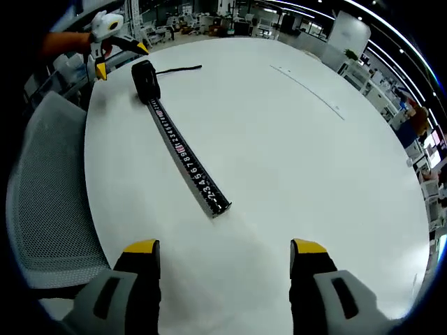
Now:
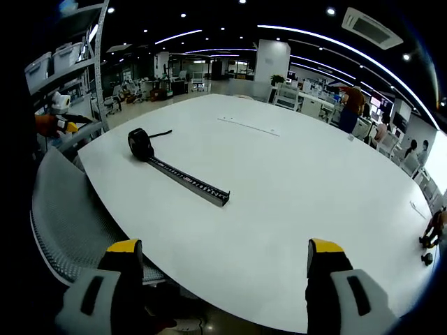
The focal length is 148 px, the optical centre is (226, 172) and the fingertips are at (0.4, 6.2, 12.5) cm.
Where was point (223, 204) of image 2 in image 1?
[215, 216]
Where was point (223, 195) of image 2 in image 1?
[220, 201]
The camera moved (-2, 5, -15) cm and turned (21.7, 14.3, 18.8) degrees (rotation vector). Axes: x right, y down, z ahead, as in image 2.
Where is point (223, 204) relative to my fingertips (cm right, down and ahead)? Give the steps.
Match in image 1: (215, 216)
Lens distortion: small
With the camera's turn undone = (215, 216) rotated by (-21.7, -14.3, -18.8) degrees = (200, 301)
Shift in y = 301 - 204 = 97 px
Pixels from centre = 301 - 172 = 129 px
Depth = (focal length * move down - pixels from centre * move ahead) / shift = (148 * 5 - 129 * (-15)) / 97 = (740 - (-1935)) / 97 = 2675 / 97 = 27.6 cm
Right of the camera = (x - centre x) * depth / focal length = (223 - 226) * 27.6 / 148 = -0.6 cm
Down from the camera = (y - centre y) * depth / focal length = (204 - 172) * 27.6 / 148 = 6.0 cm
Offset = (right, down, depth) - fingertips = (-0.6, 6.0, 27.6) - (0.4, 6.2, 12.5) = (-1.0, -0.2, 15.1) cm
Would the fingertips close on that exact spot? no
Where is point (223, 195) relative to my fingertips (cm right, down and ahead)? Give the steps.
Match in image 1: (220, 201)
Lens distortion: small
With the camera's turn undone = (220, 201) rotated by (-21.7, -14.3, -18.8) degrees = (200, 276)
Shift in y = 276 - 195 = 81 px
Pixels from centre = 276 - 172 = 104 px
Depth = (focal length * move down - pixels from centre * move ahead) / shift = (148 * 5 - 104 * (-15)) / 81 = (740 - (-1560)) / 81 = 2300 / 81 = 28.4 cm
Right of the camera = (x - centre x) * depth / focal length = (223 - 226) * 28.4 / 148 = -0.6 cm
Down from the camera = (y - centre y) * depth / focal length = (195 - 172) * 28.4 / 148 = 4.4 cm
Offset = (right, down, depth) - fingertips = (-0.6, 4.4, 28.4) - (0.4, 6.2, 12.5) = (-1.0, -1.8, 15.9) cm
Would the fingertips close on that exact spot? no
